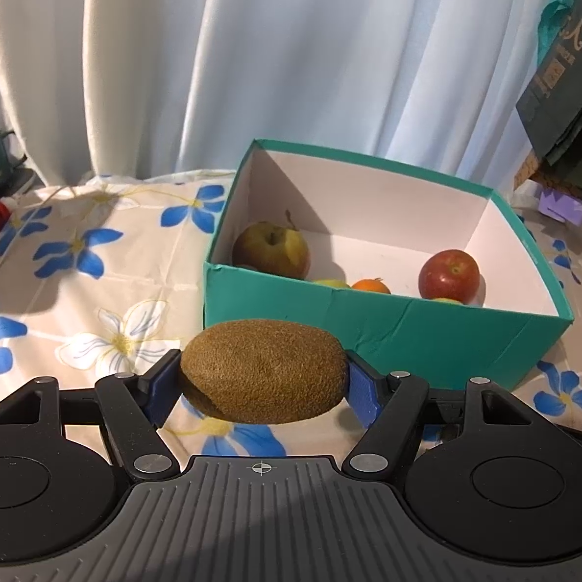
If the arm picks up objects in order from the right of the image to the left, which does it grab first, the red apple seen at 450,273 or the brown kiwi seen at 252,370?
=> the red apple
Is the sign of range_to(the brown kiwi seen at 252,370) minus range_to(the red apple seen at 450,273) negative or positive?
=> negative
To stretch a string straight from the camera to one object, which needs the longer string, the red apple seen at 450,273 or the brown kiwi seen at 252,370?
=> the red apple
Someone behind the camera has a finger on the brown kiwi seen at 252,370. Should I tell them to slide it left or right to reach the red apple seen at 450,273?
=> right
